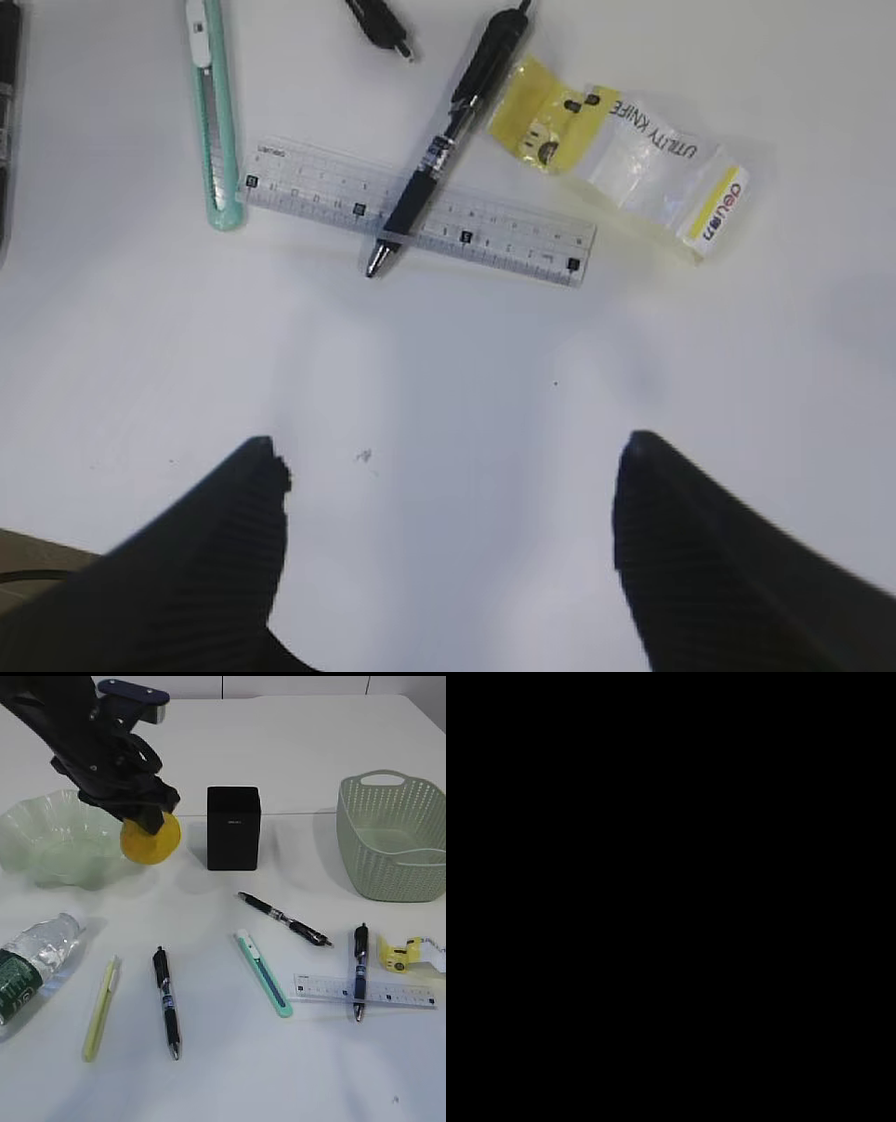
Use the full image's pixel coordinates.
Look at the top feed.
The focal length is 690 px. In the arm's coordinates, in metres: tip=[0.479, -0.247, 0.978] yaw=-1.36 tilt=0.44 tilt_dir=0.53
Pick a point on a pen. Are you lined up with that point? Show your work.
Pen: pixel (445, 141)
Where the gripper would land: (497, 363)
Offset right in the image ~ -0.023 m
Offset up in the image ~ 0.101 m
Image right, in the arm's axes = (cos(yaw), sin(yaw)) = (cos(-1.36), sin(-1.36)) = (0.209, -0.978)
Image up, in the arm's axes = (-sin(yaw), cos(yaw)) = (0.978, 0.209)
Move = offset right * image right + offset up * image up = -0.023 * (0.209, -0.978) + 0.101 * (0.978, 0.209) = (0.094, 0.044) m
Target = tip + move = (0.479, -0.247) + (0.094, 0.044) = (0.573, -0.203) m
Length of the move = sqrt(0.094**2 + 0.044**2) = 0.104 m
Lined up (within 0.02 m)? 0.104 >= 0.02, so no
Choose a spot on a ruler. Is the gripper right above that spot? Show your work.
Ruler: pixel (423, 232)
Where the gripper would land: (497, 363)
Offset right in the image ~ -0.035 m
Offset up in the image ~ 0.060 m
Image right, in the arm's axes = (cos(yaw), sin(yaw)) = (cos(-1.36), sin(-1.36)) = (0.209, -0.978)
Image up, in the arm's axes = (-sin(yaw), cos(yaw)) = (0.978, 0.209)
Move = offset right * image right + offset up * image up = -0.035 * (0.209, -0.978) + 0.060 * (0.978, 0.209) = (0.051, 0.047) m
Target = tip + move = (0.479, -0.247) + (0.051, 0.047) = (0.530, -0.200) m
Length of the move = sqrt(0.051**2 + 0.047**2) = 0.069 m
Lined up (within 0.02 m)? 0.069 >= 0.02, so no
